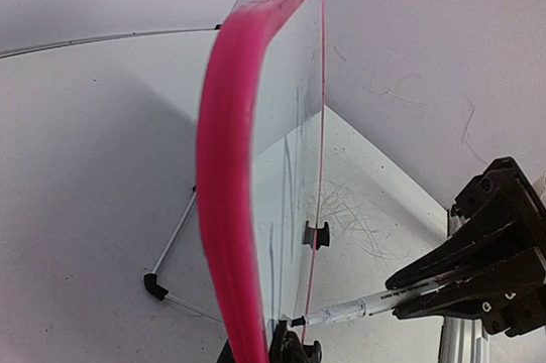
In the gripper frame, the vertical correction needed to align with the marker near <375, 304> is 1.3 inches down.
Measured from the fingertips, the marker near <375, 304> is 2.9 inches away.
